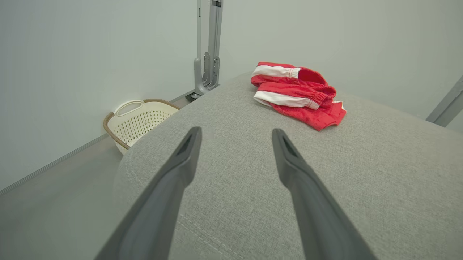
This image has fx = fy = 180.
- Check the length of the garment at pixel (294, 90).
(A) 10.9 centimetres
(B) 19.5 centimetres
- B
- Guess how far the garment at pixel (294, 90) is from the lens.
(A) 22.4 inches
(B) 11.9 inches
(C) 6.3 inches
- B
